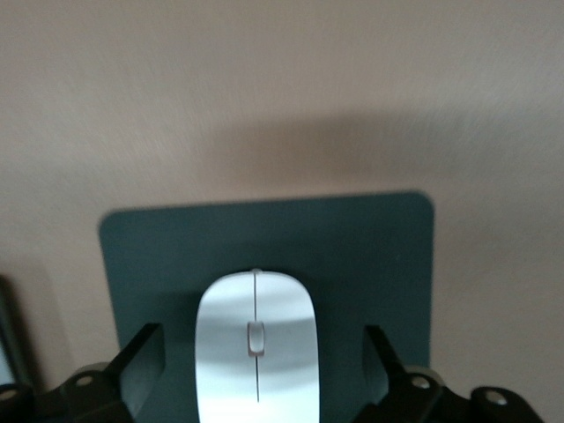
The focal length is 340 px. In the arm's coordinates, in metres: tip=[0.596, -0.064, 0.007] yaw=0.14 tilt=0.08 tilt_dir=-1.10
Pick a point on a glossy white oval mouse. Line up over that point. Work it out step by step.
Glossy white oval mouse: at (256, 348)
Going straight down, the gripper lands at: (263, 344)
Error right in the picture ≈ -0.002 m
Error up in the picture ≈ 0.004 m
Picture right, in the arm's axes = (cos(yaw), sin(yaw)) = (cos(0.14), sin(0.14)) = (0.990, 0.140)
Picture up, in the arm's axes = (-sin(yaw), cos(yaw)) = (-0.140, 0.990)
Move = error right * picture right + error up * picture up = -0.002 * (0.990, 0.140) + 0.004 * (-0.140, 0.990) = (-0.003, 0.004) m
Target = tip + move = (0.596, -0.064) + (-0.003, 0.004) = (0.593, -0.060) m
Distance to move = sqrt((-0.003)^2 + 0.004^2) = 0.005 m
Lined up to begin with (within 0.02 m)? 0.005 < 0.02, so yes
